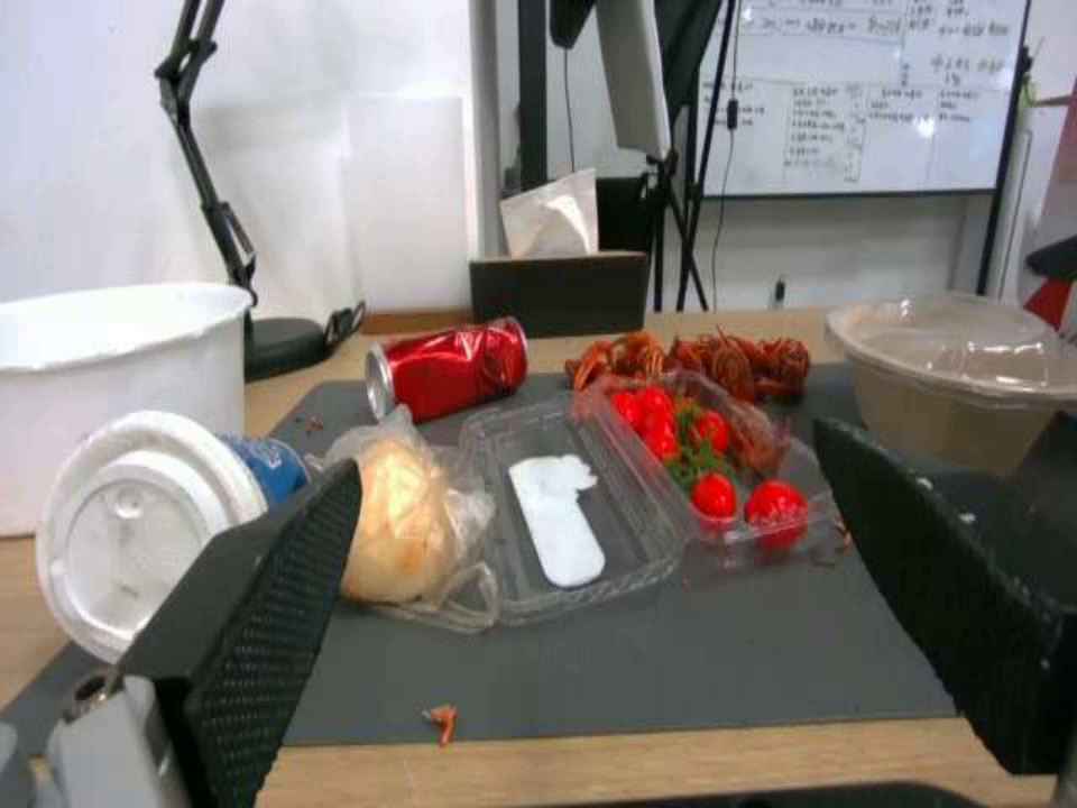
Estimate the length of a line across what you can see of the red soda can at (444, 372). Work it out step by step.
Actual size ≈ 14.7 cm
Edge pixels: (367, 389), (526, 355)
Size in pixels = √((526 - 367)² + (389 - 355)²) = 163 px
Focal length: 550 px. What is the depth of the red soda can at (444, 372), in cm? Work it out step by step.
Distance = focal length · actual size / size in pixels = 550 · 14.7 / 163 = 49.6 cm
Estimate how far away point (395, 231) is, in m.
0.740
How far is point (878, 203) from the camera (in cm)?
273.3
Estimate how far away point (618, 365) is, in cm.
52.6
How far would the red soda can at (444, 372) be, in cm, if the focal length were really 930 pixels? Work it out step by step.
Distance = focal length · actual size / size in pixels = 930 · 14.7 / 163 = 83.9 cm
